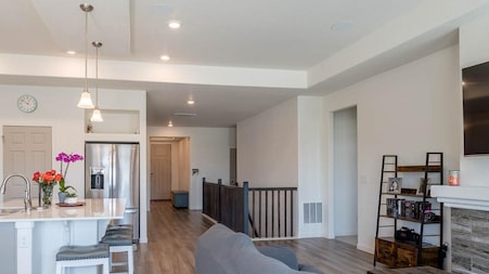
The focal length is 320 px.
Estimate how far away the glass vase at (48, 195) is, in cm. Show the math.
Opposite edges: (47, 184), (47, 207)
Physical size ≈ 24.2 cm
Apparent size = 207 - 184 = 23 px
Distance from the camera = focal length * physical size / apparent size = 320 * 24.2 / 23 = 336.7 cm
